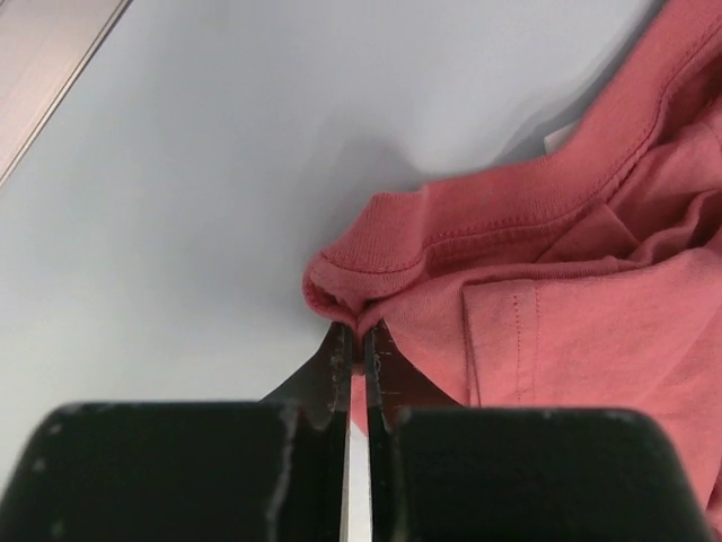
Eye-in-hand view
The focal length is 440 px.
The point at (548, 308) — depth? (Unit: cm)
14.4
The point at (693, 370) — depth? (Unit: cm)
17.3
The point at (459, 141) — depth? (Unit: cm)
13.9
The point at (75, 160) — depth? (Unit: cm)
12.1
The point at (572, 221) — depth? (Unit: cm)
14.7
The point at (697, 159) — depth? (Unit: cm)
14.1
